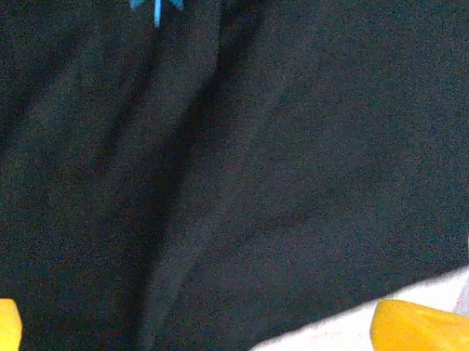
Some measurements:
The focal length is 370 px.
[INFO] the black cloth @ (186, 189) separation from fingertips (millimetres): 157
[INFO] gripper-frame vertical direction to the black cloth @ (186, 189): down
